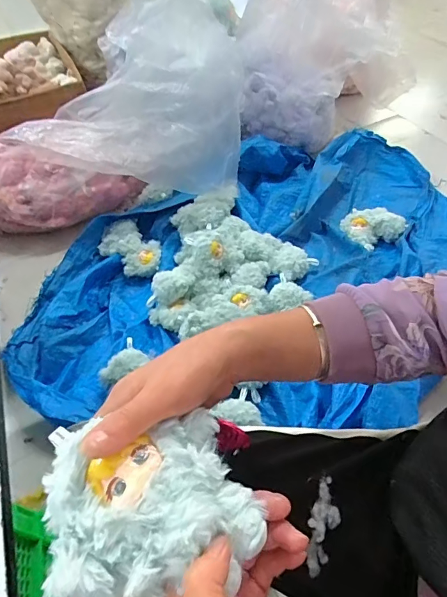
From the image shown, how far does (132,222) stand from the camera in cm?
121.9

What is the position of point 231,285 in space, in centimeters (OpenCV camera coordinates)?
(2.3, -3.6, 106.2)

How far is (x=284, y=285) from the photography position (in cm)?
103.3

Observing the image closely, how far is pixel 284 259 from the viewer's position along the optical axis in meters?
1.078

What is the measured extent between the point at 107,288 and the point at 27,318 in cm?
20.7

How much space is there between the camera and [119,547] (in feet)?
0.848

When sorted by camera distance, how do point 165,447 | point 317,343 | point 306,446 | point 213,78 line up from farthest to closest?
1. point 213,78
2. point 306,446
3. point 317,343
4. point 165,447

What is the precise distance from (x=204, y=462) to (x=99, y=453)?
0.215 feet

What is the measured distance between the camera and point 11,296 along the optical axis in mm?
1167

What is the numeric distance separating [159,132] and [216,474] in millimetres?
972

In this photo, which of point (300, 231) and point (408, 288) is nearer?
point (408, 288)

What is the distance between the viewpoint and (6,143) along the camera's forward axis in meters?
1.205

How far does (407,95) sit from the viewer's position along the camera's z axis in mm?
1420

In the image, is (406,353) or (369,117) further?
(369,117)

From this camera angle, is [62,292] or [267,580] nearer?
[267,580]

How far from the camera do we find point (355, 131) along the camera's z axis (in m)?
1.247

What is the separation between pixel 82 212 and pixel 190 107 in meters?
0.439

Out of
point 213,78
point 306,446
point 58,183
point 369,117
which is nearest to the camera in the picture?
point 306,446

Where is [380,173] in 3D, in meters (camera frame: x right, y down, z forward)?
(0.500, -0.398, 1.278)

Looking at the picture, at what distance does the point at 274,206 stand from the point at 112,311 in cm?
56.1

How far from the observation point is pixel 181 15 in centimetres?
101.3

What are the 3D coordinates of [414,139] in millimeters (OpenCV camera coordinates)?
(642, -535, 1336)

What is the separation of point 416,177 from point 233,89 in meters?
0.632
